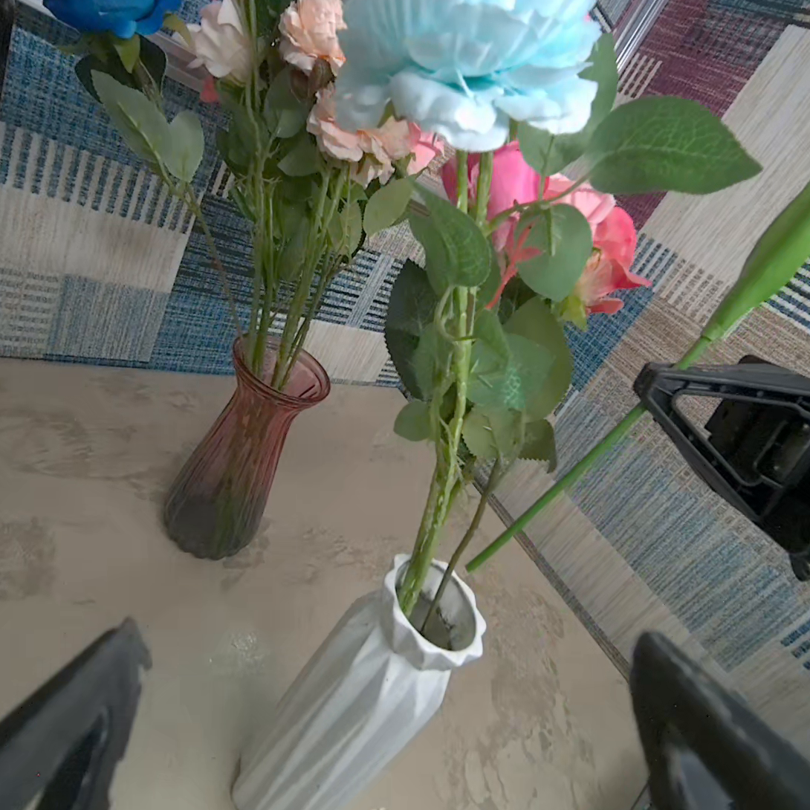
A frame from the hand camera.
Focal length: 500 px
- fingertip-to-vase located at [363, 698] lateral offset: Left: 1.7 centimetres.
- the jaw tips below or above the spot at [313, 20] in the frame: Below.
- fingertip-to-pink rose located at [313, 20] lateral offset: Left: 5.1 centimetres.
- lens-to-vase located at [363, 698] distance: 29.3 centimetres.
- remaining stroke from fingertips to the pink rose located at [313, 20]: 33.2 centimetres.
